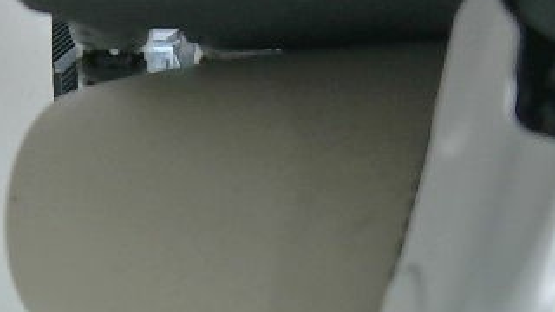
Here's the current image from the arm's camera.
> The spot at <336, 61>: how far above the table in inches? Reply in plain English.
The spot at <336, 61> is 8.4 inches above the table.
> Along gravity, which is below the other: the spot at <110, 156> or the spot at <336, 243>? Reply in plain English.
Of the spot at <110, 156> and the spot at <336, 243>, the spot at <110, 156> is lower.
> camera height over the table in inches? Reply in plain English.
The camera is 8.6 inches above the table.
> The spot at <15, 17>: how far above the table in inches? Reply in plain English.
The spot at <15, 17> is 0.0 inches above the table.
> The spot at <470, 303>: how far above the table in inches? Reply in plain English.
Relative to the table, the height of the spot at <470, 303> is 9.1 inches.
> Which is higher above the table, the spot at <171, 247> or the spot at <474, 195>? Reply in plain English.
The one that's higher is the spot at <474, 195>.
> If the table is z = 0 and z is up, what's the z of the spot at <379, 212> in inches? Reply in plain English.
Measured up from the table, the spot at <379, 212> is at 8.8 inches.
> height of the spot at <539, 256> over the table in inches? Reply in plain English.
Relative to the table, the height of the spot at <539, 256> is 9.3 inches.
